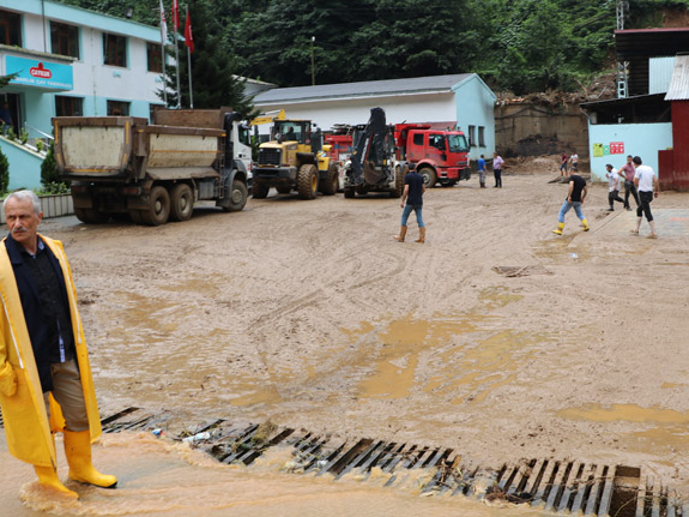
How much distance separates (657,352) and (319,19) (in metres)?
49.5

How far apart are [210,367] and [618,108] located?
2876 cm

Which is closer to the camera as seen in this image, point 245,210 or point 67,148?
point 67,148

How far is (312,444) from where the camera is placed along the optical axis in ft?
18.8

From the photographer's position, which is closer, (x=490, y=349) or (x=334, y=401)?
(x=334, y=401)

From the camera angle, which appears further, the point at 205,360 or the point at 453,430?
the point at 205,360

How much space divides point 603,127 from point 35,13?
22.6 metres

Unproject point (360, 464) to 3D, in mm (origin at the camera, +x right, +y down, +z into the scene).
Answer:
(109, 1432, 5343)

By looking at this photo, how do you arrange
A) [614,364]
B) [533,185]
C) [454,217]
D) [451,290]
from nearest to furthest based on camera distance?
1. [614,364]
2. [451,290]
3. [454,217]
4. [533,185]

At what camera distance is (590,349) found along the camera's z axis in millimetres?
8146

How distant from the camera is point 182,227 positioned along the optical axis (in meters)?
18.4

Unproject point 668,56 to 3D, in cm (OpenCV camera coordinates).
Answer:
(1469, -914, 3453)

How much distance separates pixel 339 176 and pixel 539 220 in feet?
35.1

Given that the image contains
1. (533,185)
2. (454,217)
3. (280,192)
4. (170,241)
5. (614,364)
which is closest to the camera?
(614,364)

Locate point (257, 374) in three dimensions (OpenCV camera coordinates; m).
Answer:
(-0.88, 1.17, 7.77)

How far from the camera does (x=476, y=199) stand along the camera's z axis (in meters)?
25.3

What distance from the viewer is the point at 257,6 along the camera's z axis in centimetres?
6079

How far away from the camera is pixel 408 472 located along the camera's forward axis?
203 inches

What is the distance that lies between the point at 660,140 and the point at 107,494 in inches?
1101

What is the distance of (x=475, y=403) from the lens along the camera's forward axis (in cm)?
664

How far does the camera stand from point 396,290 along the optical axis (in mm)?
11701

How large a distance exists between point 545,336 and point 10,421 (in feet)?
19.8

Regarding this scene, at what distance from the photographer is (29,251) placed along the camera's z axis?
4.67 meters
